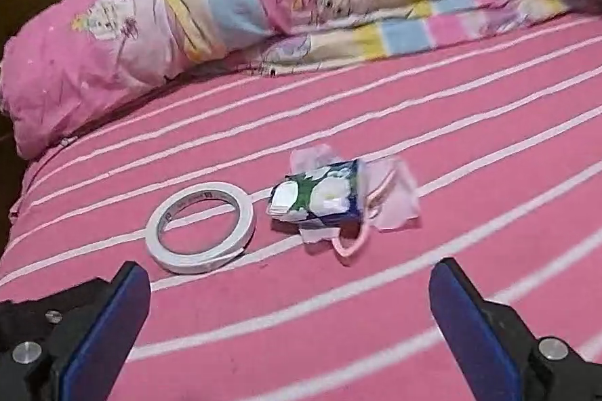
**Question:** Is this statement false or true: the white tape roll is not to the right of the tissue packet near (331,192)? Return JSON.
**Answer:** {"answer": "true"}

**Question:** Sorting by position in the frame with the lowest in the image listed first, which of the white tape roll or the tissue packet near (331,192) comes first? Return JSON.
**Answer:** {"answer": "the white tape roll"}

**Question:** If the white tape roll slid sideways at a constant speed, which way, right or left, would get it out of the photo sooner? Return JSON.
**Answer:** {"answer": "left"}

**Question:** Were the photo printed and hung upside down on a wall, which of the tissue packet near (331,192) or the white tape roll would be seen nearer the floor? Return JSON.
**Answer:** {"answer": "the tissue packet"}

